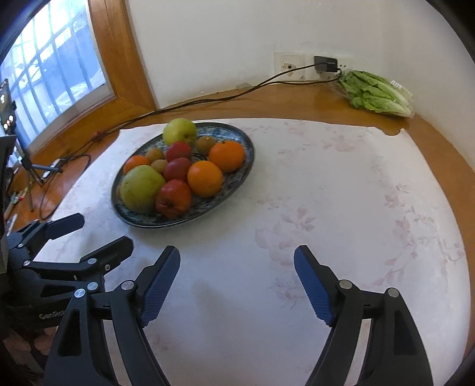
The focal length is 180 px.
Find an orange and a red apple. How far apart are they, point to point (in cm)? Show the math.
Orange: pixel (205, 176), depth: about 15.6 cm
Red apple: pixel (174, 197), depth: about 14.0 cm
Difference across the image: about 2.9 cm
Depth difference = 15.6 - 14.0 = 1.6 cm
Total distance = sqrt(difference across the image^2 + depth difference^2) = sqrt(2.9^2 + 1.6^2) = 3.3 cm
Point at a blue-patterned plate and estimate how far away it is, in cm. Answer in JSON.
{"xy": [221, 131], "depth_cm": 23.5}
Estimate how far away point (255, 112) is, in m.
0.31
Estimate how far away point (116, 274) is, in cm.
13.3
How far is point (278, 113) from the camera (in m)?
0.30
